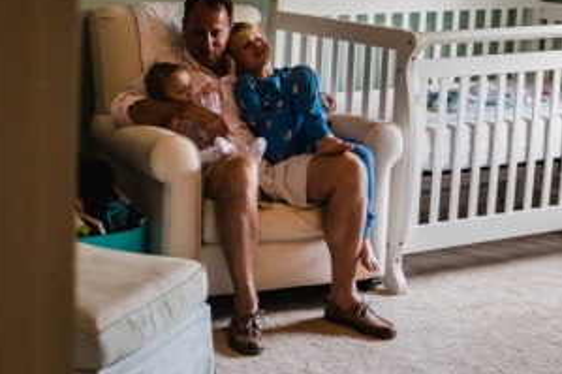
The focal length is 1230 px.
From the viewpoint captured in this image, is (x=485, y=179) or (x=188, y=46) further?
(x=485, y=179)

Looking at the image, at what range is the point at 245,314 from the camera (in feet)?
11.5

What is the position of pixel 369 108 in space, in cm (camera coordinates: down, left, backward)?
(-28, -32, -449)

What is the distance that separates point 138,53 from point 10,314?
3.26m

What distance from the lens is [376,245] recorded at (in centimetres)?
399

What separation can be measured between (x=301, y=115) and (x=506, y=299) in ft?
3.07

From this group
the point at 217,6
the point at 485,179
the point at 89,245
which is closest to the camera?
the point at 89,245

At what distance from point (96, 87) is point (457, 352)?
1525 millimetres

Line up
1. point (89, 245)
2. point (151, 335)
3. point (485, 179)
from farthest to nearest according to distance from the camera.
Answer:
point (485, 179) → point (89, 245) → point (151, 335)

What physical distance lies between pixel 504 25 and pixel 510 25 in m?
0.11

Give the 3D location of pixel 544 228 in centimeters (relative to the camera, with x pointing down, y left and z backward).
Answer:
(15, -94, -449)

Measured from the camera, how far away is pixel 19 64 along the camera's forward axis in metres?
0.84

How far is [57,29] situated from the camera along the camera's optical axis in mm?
855

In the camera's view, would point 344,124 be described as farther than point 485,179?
No

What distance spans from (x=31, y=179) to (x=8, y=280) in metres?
0.07

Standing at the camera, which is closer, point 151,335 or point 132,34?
point 151,335

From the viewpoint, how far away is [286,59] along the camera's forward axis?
15.1 ft

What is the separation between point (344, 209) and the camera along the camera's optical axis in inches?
145

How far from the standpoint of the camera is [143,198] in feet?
12.2

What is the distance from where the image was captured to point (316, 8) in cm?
473

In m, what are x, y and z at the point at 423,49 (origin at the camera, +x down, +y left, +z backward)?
(-0.45, -0.46, -4.10)

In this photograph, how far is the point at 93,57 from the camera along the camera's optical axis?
164 inches

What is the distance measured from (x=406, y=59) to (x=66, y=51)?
3.11 m
